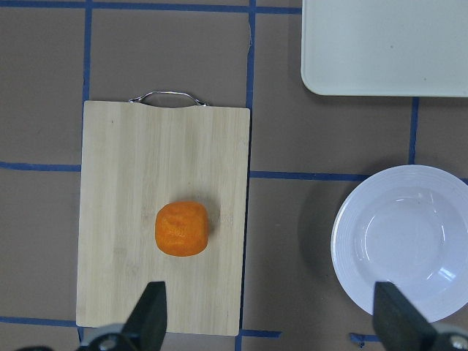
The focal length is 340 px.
- width of the orange at [180, 226] (cm): 6.9
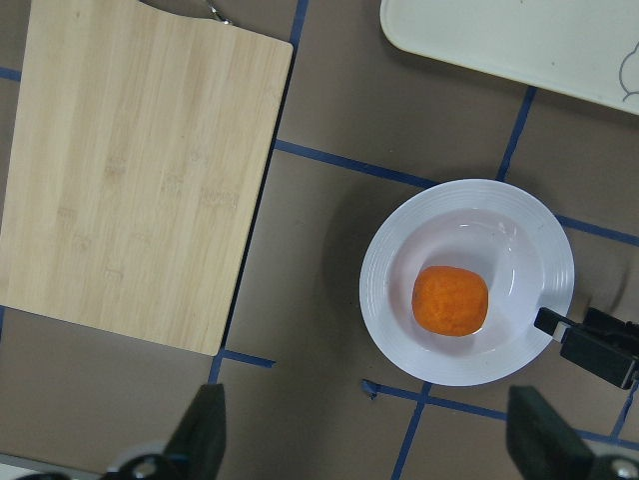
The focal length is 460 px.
- width of the plate at [486, 227] (cm): 22.4
